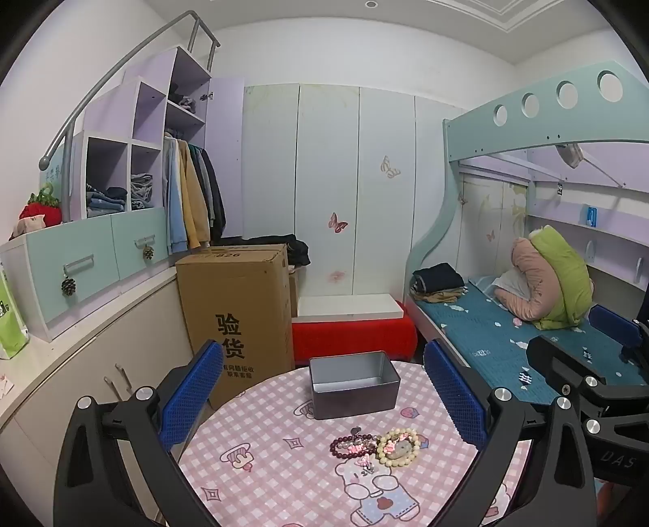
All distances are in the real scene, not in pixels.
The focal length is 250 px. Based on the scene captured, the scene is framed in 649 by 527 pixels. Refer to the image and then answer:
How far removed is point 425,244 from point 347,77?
1310mm

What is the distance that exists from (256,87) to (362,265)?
4.814ft

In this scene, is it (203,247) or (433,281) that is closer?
(203,247)

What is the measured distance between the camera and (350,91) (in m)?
1.371

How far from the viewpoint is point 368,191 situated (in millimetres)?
1577

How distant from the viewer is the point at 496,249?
1.700 meters

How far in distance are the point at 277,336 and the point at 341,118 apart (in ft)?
4.510

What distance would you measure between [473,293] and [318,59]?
6.557 feet

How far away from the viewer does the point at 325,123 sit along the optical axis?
143.4 cm

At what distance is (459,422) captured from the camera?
0.070 meters

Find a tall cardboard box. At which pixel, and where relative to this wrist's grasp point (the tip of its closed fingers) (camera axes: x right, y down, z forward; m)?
(239,308), offset (-0.350, 0.114, 0.839)

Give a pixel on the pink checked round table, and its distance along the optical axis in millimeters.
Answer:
(264, 430), 341 millimeters

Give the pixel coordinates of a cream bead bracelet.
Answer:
[399,447]

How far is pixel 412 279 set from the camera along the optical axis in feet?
5.531

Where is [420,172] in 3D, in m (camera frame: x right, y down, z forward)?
(0.651, -0.680, 1.544)

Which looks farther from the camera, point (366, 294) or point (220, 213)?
point (366, 294)

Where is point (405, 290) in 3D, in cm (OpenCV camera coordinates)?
(57.6, 13.0, 175.0)

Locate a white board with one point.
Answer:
(349,307)

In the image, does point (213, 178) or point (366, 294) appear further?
point (366, 294)

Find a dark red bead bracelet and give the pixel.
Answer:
[348,444]

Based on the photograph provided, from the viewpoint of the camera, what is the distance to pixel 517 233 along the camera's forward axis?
1666 mm

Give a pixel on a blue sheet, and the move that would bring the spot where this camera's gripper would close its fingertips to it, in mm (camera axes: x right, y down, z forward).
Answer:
(506, 344), offset (893, 325, 837)

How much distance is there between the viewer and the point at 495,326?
1.144m
